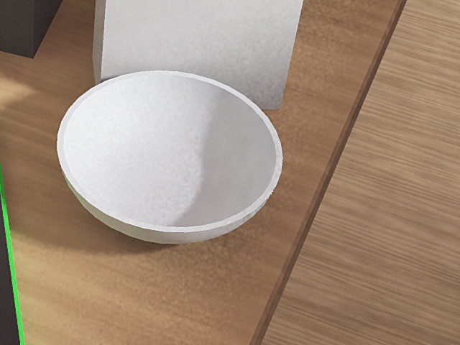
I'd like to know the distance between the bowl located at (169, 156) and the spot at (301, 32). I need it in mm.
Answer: Roughly 131 millimetres in a straight line.
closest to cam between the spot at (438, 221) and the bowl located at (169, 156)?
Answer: The closer one is the bowl located at (169, 156).
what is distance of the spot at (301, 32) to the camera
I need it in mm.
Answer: Roughly 707 millimetres.
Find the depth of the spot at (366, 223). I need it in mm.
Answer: Maybe 1485 millimetres.
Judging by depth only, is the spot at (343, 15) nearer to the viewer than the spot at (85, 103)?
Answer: nope
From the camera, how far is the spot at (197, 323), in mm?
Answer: 559 millimetres or so.
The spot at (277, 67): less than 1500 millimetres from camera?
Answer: yep
